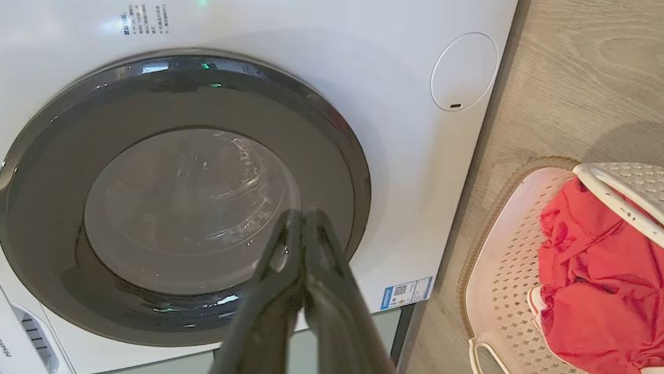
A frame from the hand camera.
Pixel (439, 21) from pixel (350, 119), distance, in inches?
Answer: 6.9 in
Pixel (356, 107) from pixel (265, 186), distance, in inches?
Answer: 7.0 in
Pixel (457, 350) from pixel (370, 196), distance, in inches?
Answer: 17.7 in
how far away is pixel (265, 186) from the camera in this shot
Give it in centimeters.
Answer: 58.0 cm
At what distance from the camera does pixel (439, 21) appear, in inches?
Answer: 20.2 in
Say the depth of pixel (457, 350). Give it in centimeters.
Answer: 84.7 cm
